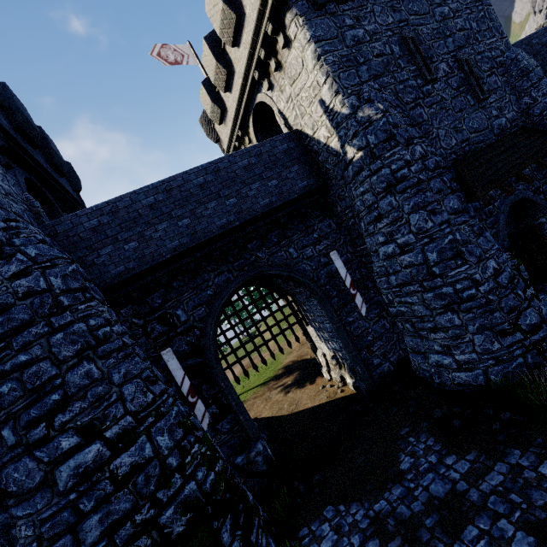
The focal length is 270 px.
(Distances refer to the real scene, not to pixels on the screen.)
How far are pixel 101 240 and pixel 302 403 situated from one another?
1152cm

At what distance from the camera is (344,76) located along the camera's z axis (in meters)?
8.92

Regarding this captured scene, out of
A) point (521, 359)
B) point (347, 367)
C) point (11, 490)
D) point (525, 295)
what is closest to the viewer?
point (11, 490)

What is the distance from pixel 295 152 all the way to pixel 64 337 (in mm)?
9897

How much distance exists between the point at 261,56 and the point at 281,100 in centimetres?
165

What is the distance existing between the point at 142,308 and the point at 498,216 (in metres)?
13.2

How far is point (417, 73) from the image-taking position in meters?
9.92

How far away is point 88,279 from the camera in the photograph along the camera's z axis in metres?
6.86

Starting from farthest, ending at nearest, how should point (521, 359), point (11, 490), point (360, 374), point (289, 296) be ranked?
point (289, 296), point (360, 374), point (521, 359), point (11, 490)

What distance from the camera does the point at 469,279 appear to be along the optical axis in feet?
26.8

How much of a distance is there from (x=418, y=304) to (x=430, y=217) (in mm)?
2871

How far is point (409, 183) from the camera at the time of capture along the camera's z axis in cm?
852

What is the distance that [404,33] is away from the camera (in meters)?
9.88

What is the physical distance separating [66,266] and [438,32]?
49.2 feet

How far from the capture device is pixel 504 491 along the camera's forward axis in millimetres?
5738

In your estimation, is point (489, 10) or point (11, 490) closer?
point (11, 490)

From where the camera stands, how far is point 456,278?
8.21 m

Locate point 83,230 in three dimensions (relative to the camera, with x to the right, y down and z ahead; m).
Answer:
(-6.01, -1.36, 8.65)

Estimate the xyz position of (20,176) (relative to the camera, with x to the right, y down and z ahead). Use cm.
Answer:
(-843, -324, 913)

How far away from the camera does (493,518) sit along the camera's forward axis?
213 inches

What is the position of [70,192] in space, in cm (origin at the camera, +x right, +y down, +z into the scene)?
(-989, -394, 1333)

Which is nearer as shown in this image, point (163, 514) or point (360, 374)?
point (163, 514)
